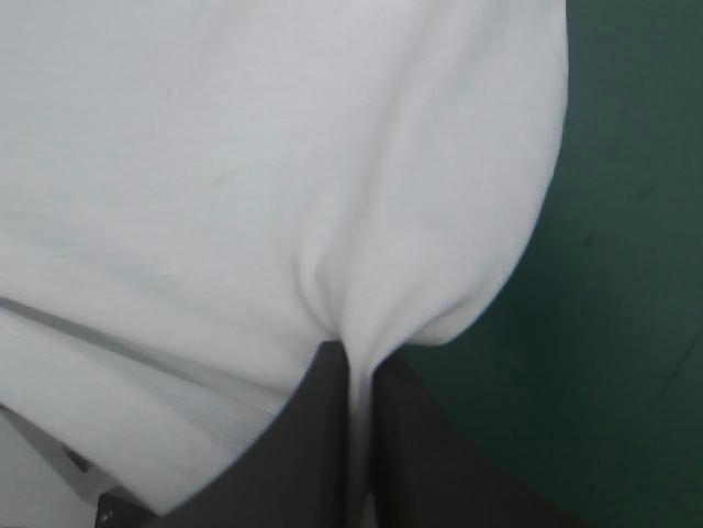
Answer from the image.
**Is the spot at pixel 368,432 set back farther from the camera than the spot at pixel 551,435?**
nope

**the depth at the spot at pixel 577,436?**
9.6 inches

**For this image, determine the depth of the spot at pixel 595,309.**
9.5 inches

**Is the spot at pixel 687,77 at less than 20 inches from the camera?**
yep

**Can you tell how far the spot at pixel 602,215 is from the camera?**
9.4 inches

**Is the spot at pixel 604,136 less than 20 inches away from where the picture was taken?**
yep

